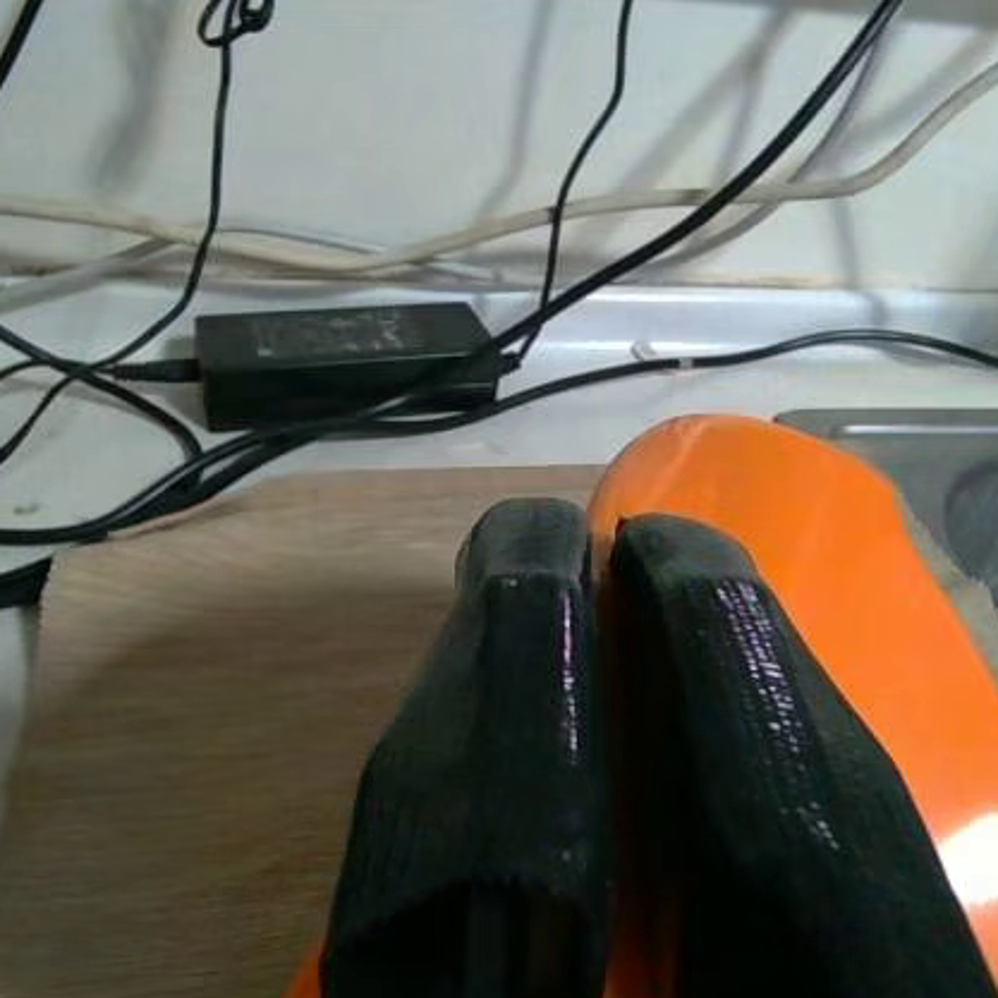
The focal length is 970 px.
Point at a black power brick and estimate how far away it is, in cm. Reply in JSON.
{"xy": [336, 360], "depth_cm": 42.0}
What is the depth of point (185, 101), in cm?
40.9
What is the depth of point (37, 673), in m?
0.287
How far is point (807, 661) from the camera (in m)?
0.070
